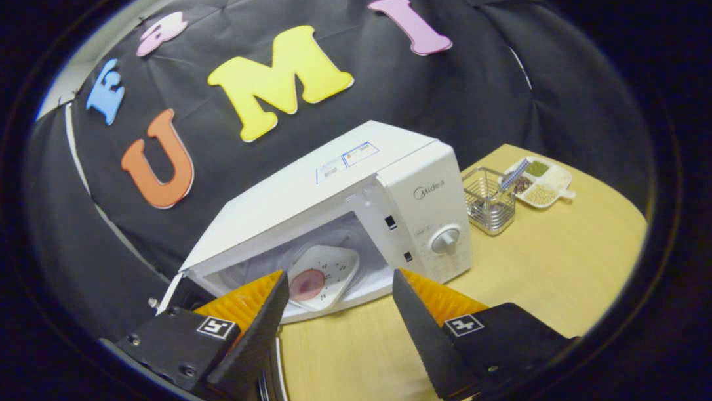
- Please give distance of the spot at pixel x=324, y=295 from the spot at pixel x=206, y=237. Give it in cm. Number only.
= 25.1
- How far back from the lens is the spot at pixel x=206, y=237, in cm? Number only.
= 30.8
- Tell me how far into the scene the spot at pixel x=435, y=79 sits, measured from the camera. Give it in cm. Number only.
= 50.0
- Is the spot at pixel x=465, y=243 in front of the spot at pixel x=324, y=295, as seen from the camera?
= Yes.
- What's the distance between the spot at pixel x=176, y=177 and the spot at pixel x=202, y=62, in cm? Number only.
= 42.2
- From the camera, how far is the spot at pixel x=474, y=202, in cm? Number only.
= 38.4
